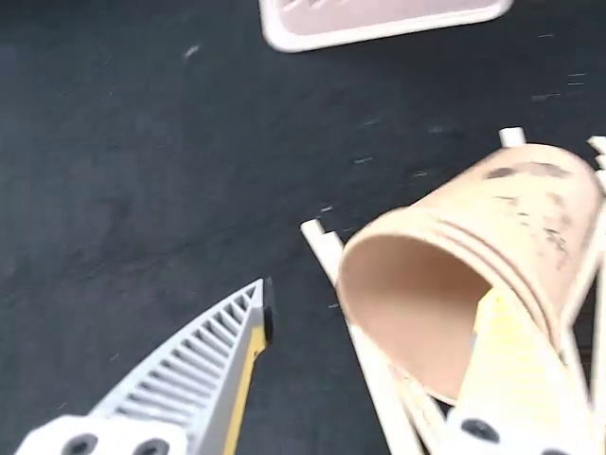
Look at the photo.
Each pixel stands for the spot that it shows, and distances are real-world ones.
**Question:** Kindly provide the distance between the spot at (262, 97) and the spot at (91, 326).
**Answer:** Around 15.9 centimetres

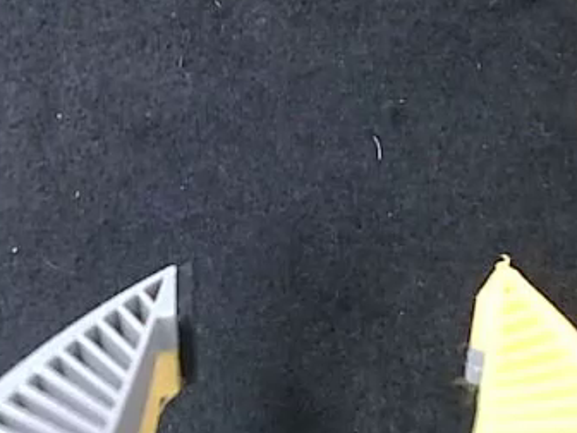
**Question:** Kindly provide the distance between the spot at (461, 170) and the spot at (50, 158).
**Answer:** Around 8.6 centimetres

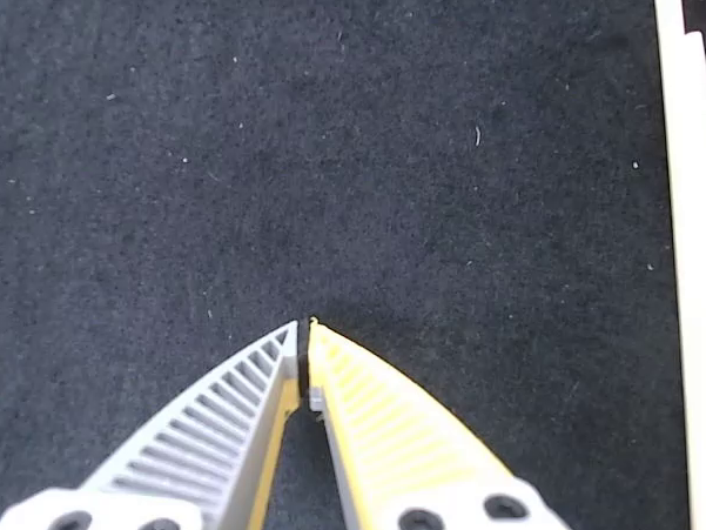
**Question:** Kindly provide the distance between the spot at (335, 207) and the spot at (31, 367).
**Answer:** Around 8.5 centimetres

